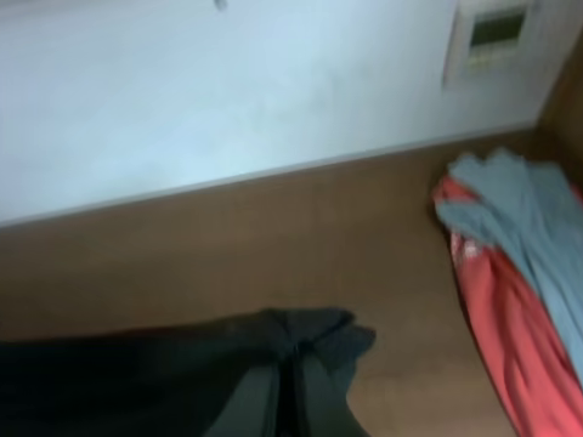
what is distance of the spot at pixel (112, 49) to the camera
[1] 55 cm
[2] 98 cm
[1] 55 cm
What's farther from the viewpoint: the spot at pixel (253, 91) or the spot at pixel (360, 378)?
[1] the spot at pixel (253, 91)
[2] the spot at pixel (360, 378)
[1] the spot at pixel (253, 91)
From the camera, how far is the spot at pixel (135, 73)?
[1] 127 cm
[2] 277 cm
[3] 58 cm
[3] 58 cm
